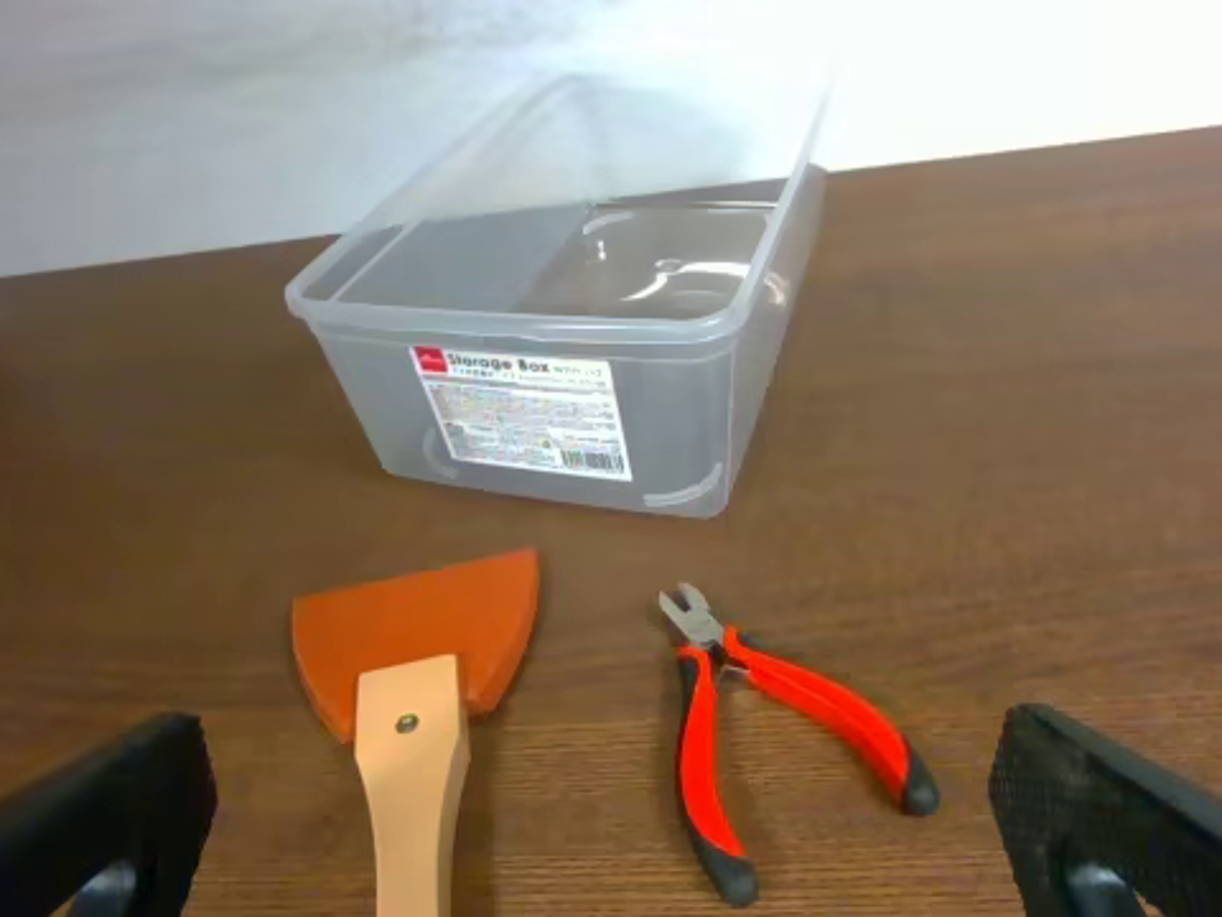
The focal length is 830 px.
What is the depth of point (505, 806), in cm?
25.6
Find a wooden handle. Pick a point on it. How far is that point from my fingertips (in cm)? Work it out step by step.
Where the fingertips would meet: pixel (600, 753), depth ≈ 9.5 cm
Wooden handle: pixel (416, 689), depth ≈ 27.6 cm
Ahead = object depth - fingertip depth = 27.6 - 9.5 = 18.1 cm
Right of the fingertips ≈ -6.3 cm
Down from the fingertips ≈ 4.2 cm
Total distance = sqrt(ahead^2 + right^2 + down^2) = sqrt(18.1^2 + (-6.3)^2 + 4.2^2) = 19.6 cm
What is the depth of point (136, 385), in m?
0.491
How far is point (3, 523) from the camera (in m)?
0.404
